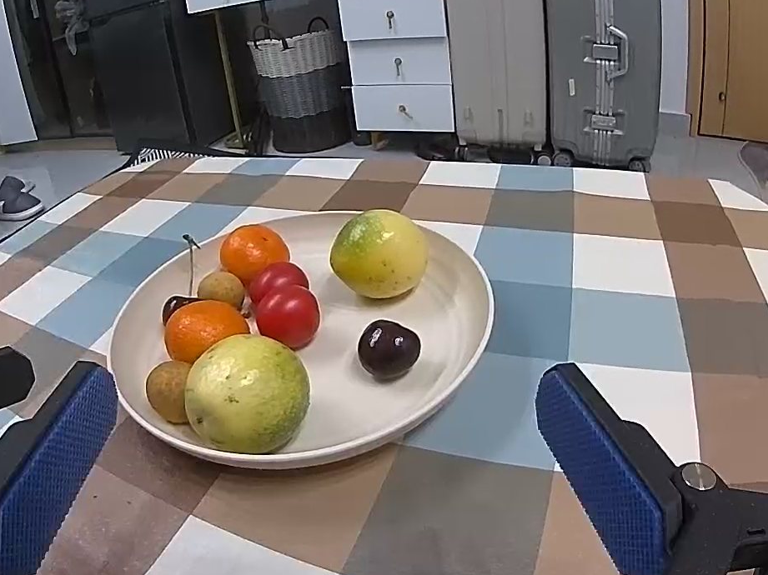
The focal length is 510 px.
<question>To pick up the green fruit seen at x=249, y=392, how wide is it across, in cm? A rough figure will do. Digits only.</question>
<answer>5</answer>
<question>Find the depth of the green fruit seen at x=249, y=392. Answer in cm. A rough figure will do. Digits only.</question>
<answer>20</answer>
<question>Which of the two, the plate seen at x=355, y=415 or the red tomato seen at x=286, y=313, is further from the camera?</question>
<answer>red tomato</answer>
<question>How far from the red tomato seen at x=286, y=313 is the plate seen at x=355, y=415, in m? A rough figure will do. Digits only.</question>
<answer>0.07</answer>
